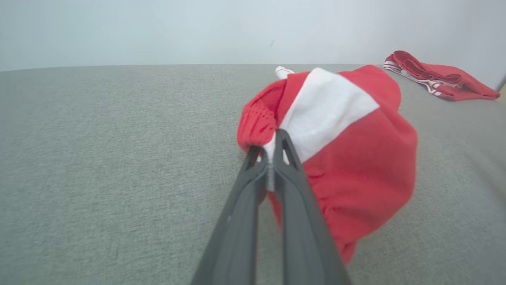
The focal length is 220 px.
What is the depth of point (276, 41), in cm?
61.4
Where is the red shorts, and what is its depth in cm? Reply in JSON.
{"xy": [363, 161], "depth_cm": 12.5}
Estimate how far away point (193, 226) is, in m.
0.169
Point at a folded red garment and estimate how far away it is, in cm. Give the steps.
Pixel: (440, 80)
Edges: (385, 61), (496, 99)
Size in the image = sqrt((496 - 385)^2 + (99 - 61)^2) = 117 px
Actual size: about 24.8 cm
Depth = focal length * actual size / size in the image = 220 * 24.8 / 117 = 46.6 cm
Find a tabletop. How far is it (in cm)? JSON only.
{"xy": [89, 139], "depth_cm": 21.7}
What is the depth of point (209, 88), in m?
0.325
